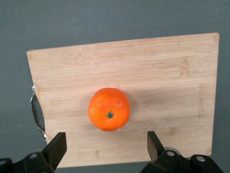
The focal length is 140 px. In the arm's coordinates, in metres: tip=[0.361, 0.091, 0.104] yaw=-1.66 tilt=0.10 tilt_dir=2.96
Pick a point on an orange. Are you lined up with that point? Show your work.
Orange: pixel (109, 109)
Going straight down, the gripper lands at: (109, 123)
Error right in the picture: about 0.000 m
Error up in the picture: about 0.023 m
Picture right, in the arm's axes = (cos(yaw), sin(yaw)) = (cos(-1.66), sin(-1.66)) = (-0.089, -0.996)
Picture up, in the arm's axes = (-sin(yaw), cos(yaw)) = (0.996, -0.089)
Move = error right * picture right + error up * picture up = 0.000 * (-0.089, -0.996) + 0.023 * (0.996, -0.089) = (0.023, -0.002) m
New position = tip + move = (0.361, 0.091) + (0.023, -0.002) = (0.384, 0.089) m
Distance to move = sqrt(0.023^2 + (-0.002)^2) = 0.023 m
Lined up (within 0.02 m)? 0.023 >= 0.02, so no
